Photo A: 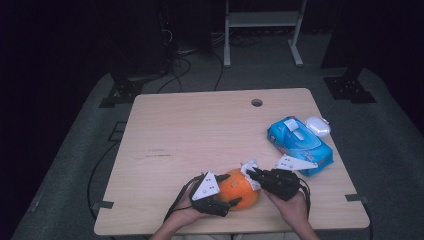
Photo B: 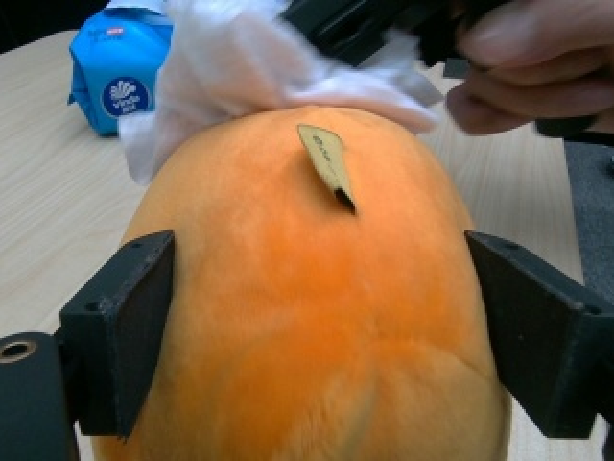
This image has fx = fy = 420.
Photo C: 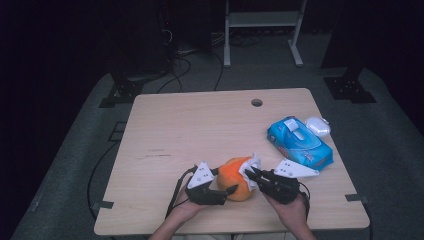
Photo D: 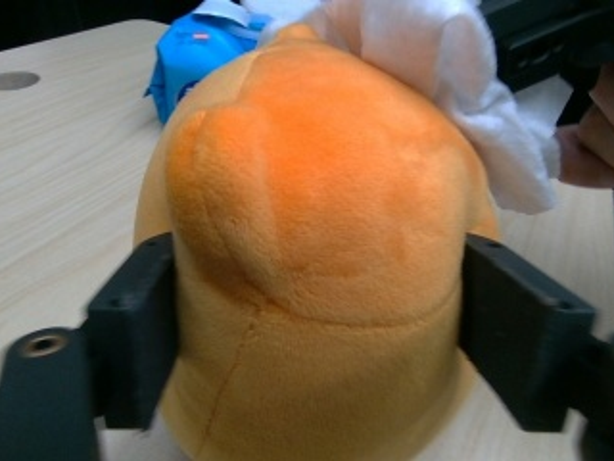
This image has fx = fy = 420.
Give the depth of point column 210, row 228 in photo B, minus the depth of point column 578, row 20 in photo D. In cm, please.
-2.2 cm
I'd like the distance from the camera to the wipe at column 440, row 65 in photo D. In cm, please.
roughly 9.2 cm
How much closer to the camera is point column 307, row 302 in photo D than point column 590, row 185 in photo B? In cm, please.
122.9 cm
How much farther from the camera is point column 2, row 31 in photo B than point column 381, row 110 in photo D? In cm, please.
117.6 cm
